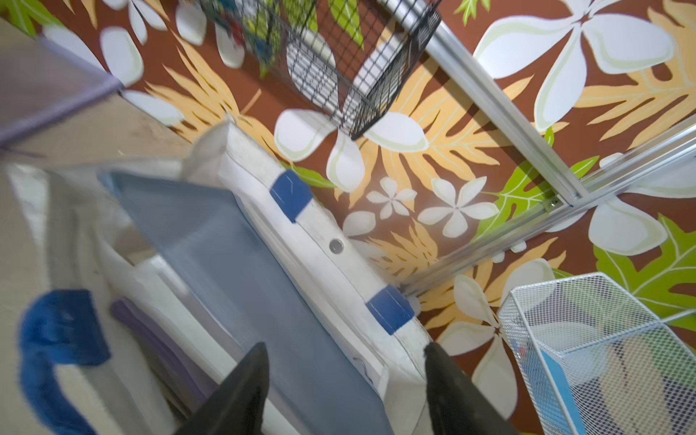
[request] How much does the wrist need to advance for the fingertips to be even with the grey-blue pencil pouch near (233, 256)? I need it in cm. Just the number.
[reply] 10.3
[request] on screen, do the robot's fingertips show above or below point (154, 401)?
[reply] above
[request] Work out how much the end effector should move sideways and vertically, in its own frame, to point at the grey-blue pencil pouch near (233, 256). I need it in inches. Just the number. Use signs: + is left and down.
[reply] [3.7, 1.1]
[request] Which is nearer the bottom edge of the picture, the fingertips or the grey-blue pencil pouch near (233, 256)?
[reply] the fingertips
